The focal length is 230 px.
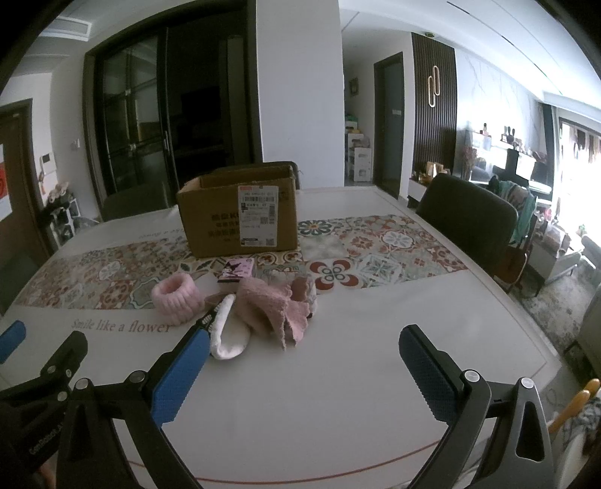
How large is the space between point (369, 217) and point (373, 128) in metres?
3.360

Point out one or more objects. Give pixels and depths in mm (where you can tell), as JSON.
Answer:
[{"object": "pink fuzzy cloth", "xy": [272, 309], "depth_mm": 274}, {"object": "open cardboard box", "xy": [240, 214], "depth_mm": 422}, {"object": "pink fluffy band", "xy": [174, 297]}, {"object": "small pink printed box", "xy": [237, 270], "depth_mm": 380}]

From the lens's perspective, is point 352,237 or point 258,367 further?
point 352,237

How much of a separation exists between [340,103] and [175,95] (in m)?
1.252

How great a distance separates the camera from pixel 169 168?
151.0 centimetres

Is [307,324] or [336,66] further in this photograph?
[336,66]

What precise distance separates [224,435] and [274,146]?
1621mm

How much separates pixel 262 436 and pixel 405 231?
530mm

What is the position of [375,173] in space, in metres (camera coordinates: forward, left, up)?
(3.552, -1.197, 1.425)

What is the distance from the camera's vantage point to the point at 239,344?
26.7 centimetres

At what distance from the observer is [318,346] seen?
0.282m

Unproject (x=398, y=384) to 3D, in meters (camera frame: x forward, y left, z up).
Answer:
(0.225, -0.110, -0.145)

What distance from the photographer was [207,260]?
1.524 feet

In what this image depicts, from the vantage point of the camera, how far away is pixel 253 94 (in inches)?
49.01

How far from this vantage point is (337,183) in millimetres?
1690

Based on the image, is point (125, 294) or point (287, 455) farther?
point (125, 294)

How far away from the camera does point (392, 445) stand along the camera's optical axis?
0.163 meters

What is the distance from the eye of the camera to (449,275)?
0.385 meters
